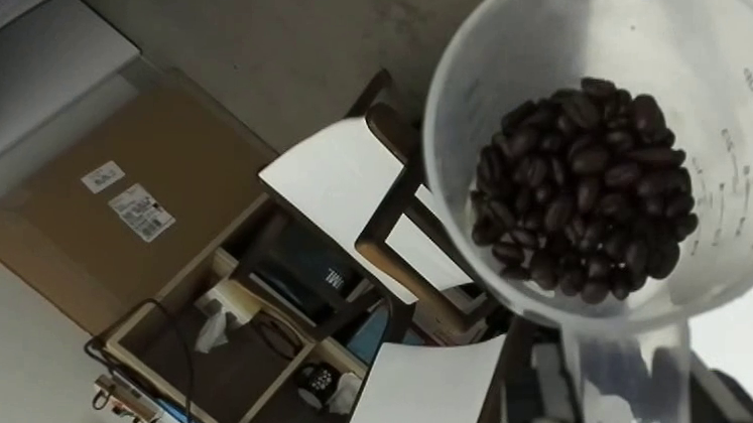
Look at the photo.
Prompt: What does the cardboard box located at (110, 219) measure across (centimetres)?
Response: Approximately 51.8 centimetres.

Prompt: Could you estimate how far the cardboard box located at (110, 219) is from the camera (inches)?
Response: Roughly 89.6 inches from the viewpoint.

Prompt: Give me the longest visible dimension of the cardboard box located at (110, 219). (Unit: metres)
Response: Around 0.829 metres, longest side.

